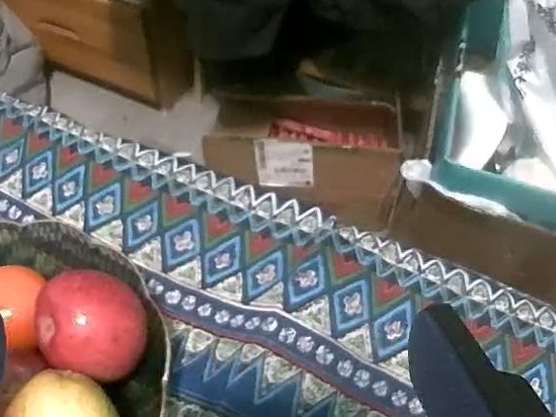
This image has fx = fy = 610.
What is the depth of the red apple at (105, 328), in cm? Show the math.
Actual span: about 7.2 cm
Edges: (35, 306), (146, 342)
Span in pixels = sqrt((146 - 35)^2 + (342 - 306)^2) = 117 px
Depth = focal length * actual span / span in pixels = 610 * 7.2 / 117 = 37.5 cm
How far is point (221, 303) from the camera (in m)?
0.416
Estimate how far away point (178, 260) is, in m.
0.449
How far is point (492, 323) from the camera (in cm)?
37.3
